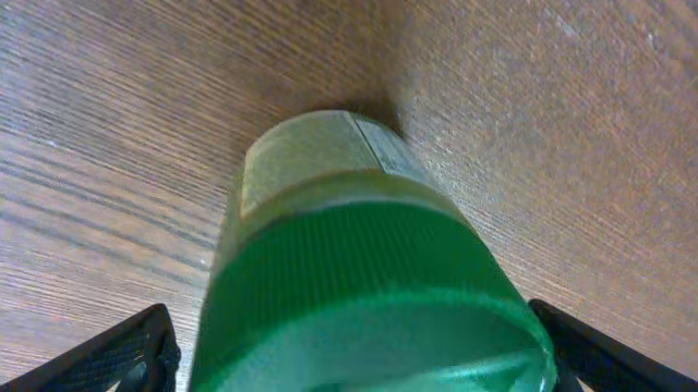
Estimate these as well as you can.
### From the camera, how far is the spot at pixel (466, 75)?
120 millimeters

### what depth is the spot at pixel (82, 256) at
131 millimeters

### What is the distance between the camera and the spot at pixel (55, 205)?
120 millimeters

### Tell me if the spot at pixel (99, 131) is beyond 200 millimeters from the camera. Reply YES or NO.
NO

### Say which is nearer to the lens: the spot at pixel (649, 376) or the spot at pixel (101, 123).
The spot at pixel (649, 376)

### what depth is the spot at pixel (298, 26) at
105 millimeters

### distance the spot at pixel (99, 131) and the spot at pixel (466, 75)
121 millimeters

